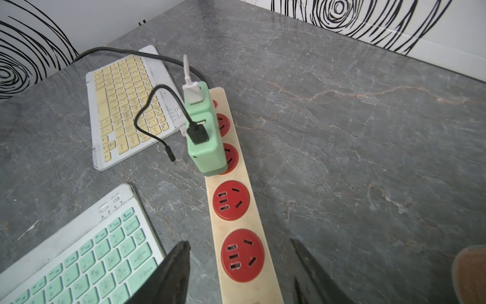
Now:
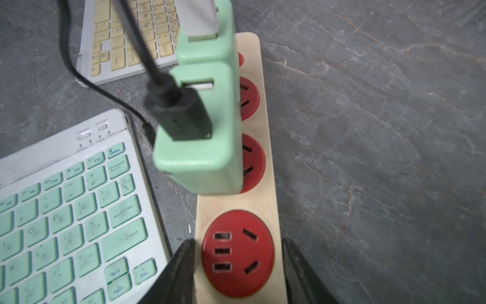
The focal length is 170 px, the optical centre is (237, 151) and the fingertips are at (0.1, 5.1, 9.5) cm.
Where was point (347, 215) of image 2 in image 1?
[287, 221]
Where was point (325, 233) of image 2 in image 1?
[275, 237]
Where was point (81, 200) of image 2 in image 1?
[109, 256]
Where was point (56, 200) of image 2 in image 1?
[91, 260]
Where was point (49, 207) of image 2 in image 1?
[87, 267]
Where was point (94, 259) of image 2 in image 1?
[125, 294]
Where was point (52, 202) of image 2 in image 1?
[88, 262]
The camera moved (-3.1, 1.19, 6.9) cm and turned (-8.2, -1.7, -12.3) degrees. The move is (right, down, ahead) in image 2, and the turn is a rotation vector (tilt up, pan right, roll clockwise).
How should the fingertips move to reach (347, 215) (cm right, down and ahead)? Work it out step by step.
Match in image 1: (287, 221)
Lens distortion: small
With the camera's turn undone = (287, 221) rotated by (8.2, 1.7, 12.3) degrees = (277, 204)
Parallax in x = 277 − 347 = -70 px
Pixels from centre = 277 − 237 = 40 px
Depth = (focal length × move right − pixels from centre × move ahead) / parallax = (170 × (-3.1) − 40 × 6.9) / (-70) = (-527 − 276) / (-70) = -803 / (-70) = 11.5 cm
Right of the camera ≈ 7.4 cm
Down from the camera ≈ 4.0 cm
Offset = (right, down, depth) − fingertips = (7.4, 4.0, 11.5) − (0.1, 5.1, 9.5) = (7.3, -1.1, 2.0) cm
Between the fingers? no
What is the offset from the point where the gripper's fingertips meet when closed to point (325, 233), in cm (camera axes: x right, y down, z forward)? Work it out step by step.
Match in image 1: (275, 237)
Lens distortion: small
With the camera's turn undone = (275, 237) rotated by (8.2, 1.7, 12.3) degrees = (262, 215)
Parallax in x = 262 − 325 = -63 px
Pixels from centre = 262 − 237 = 25 px
Depth = (focal length × move right − pixels from centre × move ahead) / parallax = (170 × (-3.1) − 25 × 6.9) / (-63) = (-527 − 172.5) / (-63) = -699.5 / (-63) = 11.1 cm
Right of the camera ≈ 5.8 cm
Down from the camera ≈ 5.0 cm
Offset = (right, down, depth) − fingertips = (5.8, 5.0, 11.1) − (0.1, 5.1, 9.5) = (5.7, -0.1, 1.6) cm
Between the fingers? no
